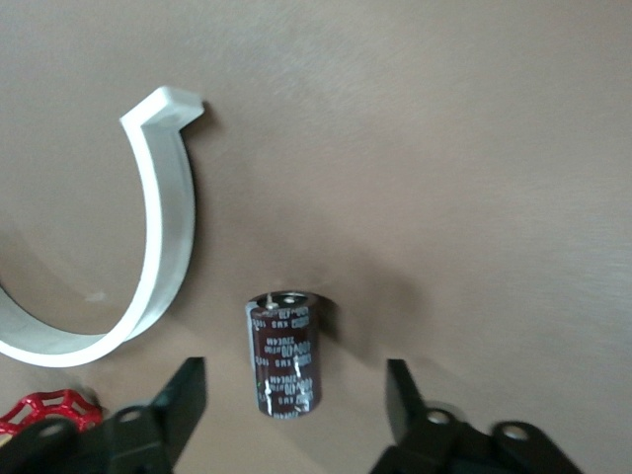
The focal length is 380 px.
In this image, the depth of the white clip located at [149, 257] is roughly 6.4 inches.
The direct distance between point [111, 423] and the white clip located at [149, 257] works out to 2.9 inches.
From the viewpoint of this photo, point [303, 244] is 6.7 inches away.
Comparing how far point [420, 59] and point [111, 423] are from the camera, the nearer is point [111, 423].
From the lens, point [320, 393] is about 6.4 inches away.
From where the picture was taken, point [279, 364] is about 5.9 inches away.
